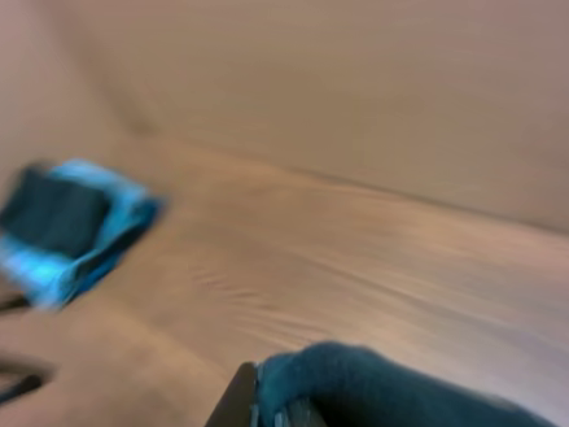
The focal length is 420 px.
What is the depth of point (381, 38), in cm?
49.3
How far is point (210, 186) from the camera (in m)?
0.85
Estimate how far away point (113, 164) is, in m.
1.03
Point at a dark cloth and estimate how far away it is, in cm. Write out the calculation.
Position in the image: (52, 214)
Edges: (37, 248), (66, 180)
Size in the image = sqrt((66 - 37)^2 + (248 - 180)^2) = 74 px
Actual size: about 13.7 cm
Depth = focal length * actual size / size in the image = 420 * 13.7 / 74 = 77.8 cm
